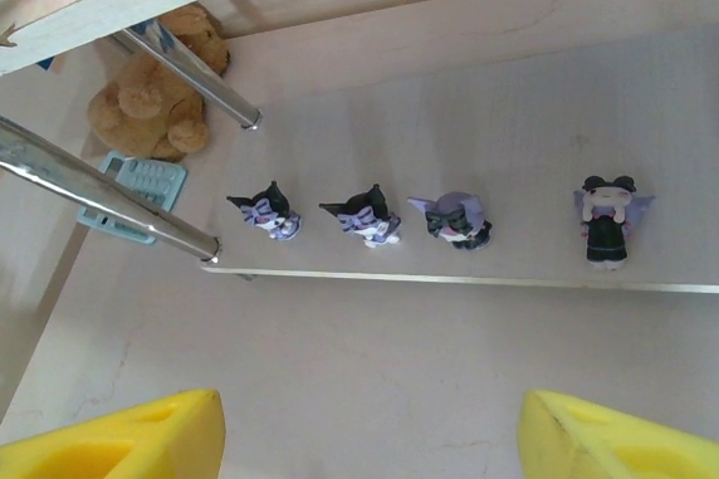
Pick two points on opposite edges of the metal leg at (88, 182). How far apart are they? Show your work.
Actual size: about 2.9 cm
Endpoints: (78, 202), (95, 170)
Size in the image = sqrt((95 - 78)^2 + (202 - 170)^2) = 36 px
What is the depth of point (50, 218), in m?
0.772
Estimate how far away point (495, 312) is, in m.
0.415
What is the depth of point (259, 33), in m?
0.745
